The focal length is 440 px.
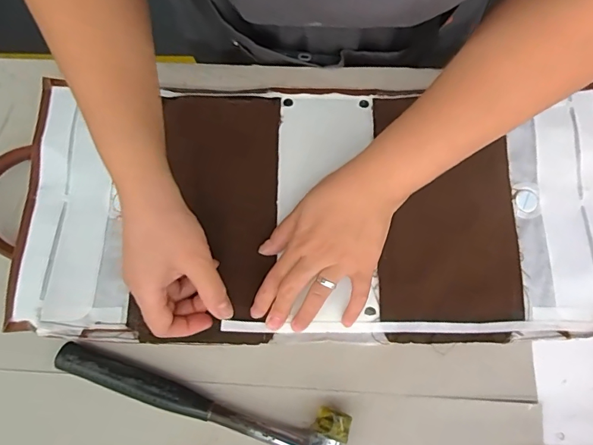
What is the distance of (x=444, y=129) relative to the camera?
0.291m

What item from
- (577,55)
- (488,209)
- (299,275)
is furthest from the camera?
(488,209)

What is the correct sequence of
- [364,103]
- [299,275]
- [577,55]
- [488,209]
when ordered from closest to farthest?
[577,55], [299,275], [488,209], [364,103]

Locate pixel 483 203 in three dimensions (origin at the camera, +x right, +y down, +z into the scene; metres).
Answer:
(0.165, -0.016, 0.376)

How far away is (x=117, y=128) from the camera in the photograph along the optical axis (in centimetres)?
30.4

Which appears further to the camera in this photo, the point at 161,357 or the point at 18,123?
the point at 18,123

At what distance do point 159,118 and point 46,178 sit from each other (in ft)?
0.487

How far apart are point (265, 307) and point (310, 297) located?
0.042m

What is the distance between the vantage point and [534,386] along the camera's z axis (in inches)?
13.42

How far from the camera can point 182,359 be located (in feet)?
1.172

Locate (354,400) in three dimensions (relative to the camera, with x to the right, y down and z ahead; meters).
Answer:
(0.047, 0.142, 0.343)

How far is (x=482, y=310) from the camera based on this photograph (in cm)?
35.5

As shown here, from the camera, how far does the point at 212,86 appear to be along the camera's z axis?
439 millimetres

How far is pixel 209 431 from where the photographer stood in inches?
13.55

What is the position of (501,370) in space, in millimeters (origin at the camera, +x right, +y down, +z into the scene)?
(168, 122, 343)

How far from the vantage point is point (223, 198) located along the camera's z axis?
40.0 cm

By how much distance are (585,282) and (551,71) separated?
194mm

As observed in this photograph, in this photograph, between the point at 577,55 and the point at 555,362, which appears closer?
the point at 577,55

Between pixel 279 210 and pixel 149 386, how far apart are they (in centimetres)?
17.7

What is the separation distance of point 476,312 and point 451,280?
0.112 feet

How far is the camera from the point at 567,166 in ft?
1.270

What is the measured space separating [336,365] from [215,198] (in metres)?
0.180

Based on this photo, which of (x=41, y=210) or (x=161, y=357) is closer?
(x=161, y=357)
